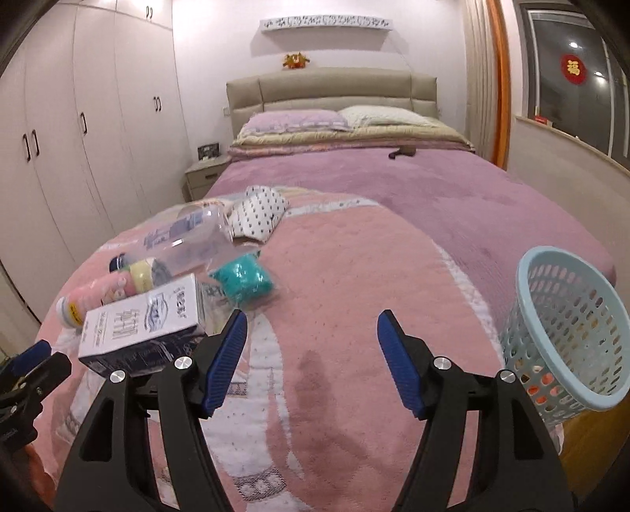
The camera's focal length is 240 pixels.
Calculate the distance from the surface at 160,299 to the surface at 485,106. Give it in metres. Return JSON.
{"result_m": 2.595}
Quick one: depth of the surface at 217,263 (metres)? Return JSON.
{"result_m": 0.247}
Does the surface at 415,323 appear deeper in the image than the surface at 171,171? Return JSON.
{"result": false}
So how far away from us is the surface at 361,247 in this picture (metres)? Return JSON.
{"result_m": 0.243}
